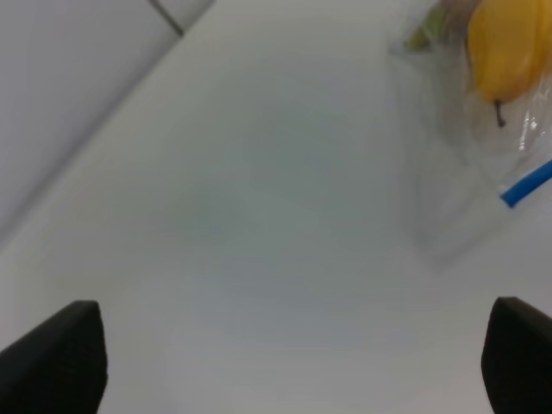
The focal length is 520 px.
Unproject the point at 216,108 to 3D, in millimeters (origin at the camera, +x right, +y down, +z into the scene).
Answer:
(-64, -101, 516)

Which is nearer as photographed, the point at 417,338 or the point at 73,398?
the point at 73,398

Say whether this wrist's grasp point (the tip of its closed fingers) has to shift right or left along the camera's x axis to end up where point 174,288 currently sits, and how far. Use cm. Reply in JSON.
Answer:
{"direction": "left", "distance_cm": 9.7}

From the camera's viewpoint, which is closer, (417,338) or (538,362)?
(538,362)

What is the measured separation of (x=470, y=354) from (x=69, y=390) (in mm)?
320

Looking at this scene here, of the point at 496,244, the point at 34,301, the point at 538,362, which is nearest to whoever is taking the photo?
the point at 538,362

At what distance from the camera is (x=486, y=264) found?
0.375 meters

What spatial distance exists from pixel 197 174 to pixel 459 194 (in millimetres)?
237

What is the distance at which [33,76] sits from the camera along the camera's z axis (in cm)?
50.5

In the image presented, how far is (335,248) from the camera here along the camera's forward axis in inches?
16.31

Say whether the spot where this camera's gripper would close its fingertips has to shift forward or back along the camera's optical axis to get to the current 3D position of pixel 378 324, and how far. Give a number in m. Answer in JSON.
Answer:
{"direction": "forward", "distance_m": 0.265}

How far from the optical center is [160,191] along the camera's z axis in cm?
50.9

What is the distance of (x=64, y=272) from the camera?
0.526 meters

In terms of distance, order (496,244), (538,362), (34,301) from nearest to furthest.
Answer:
(538,362)
(496,244)
(34,301)

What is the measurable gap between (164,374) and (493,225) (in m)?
0.287

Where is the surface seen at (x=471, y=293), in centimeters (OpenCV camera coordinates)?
(13.5, 5.9, 37.4)

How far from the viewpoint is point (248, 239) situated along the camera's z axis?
0.448 metres

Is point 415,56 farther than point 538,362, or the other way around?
point 415,56

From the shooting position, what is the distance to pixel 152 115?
55.1cm

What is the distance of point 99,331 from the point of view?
0.401ft

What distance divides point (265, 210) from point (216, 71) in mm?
172

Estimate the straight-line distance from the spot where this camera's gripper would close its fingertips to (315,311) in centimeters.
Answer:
28.7

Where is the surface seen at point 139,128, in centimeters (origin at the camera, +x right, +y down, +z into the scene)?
(-14.9, -8.5, 55.2)

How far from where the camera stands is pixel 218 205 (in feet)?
1.553

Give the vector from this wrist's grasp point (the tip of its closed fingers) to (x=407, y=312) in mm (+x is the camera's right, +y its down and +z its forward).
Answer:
(89, 45, 260)

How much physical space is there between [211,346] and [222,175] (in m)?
0.154

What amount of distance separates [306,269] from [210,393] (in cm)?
12.5
